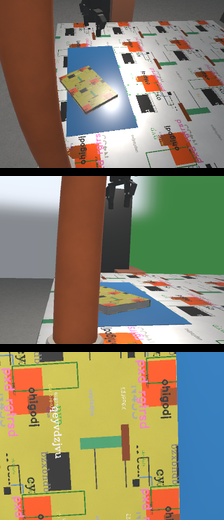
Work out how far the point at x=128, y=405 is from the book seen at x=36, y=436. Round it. 7 cm
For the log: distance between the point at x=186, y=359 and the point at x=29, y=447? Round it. Roughly 14 cm.
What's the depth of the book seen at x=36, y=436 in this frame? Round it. 36 cm from the camera.
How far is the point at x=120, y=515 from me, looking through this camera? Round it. 38 cm from the camera.
